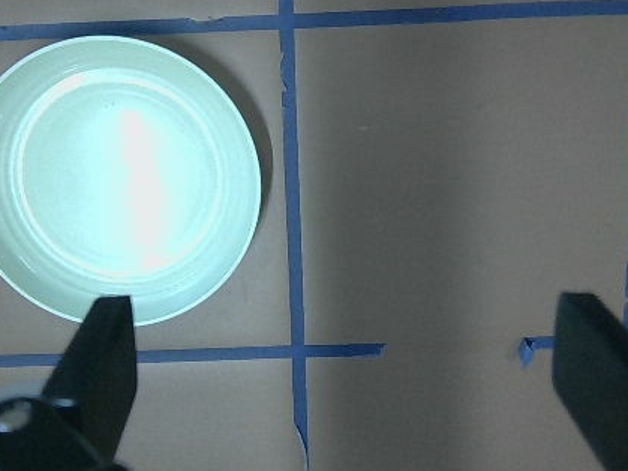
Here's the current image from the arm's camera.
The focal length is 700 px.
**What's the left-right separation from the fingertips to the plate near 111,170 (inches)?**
left 6

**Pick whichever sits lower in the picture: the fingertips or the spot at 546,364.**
the spot at 546,364

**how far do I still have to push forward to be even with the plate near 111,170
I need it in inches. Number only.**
12

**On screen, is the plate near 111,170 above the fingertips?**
yes

